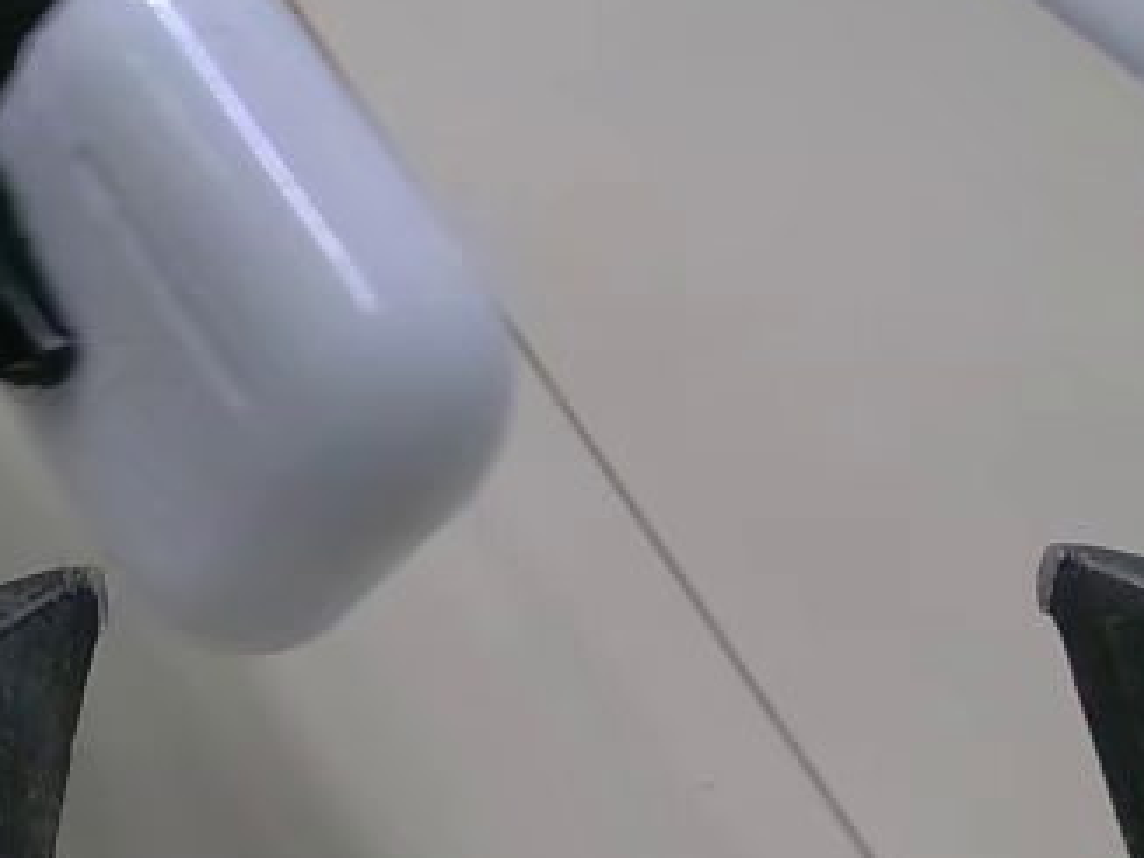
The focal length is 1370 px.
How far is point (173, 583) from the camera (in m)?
0.108
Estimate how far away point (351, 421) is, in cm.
9.6
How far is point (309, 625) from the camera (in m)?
0.110
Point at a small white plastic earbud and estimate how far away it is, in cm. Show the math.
Location: (278, 411)
Opposite edges: (28, 39), (388, 569)
Apparent size = sqrt((388 - 28)^2 + (569 - 39)^2) = 641 px
True size ≈ 4.9 cm
Distance = focal length * true size / apparent size = 1370 * 4.9 / 641 = 10.5 cm
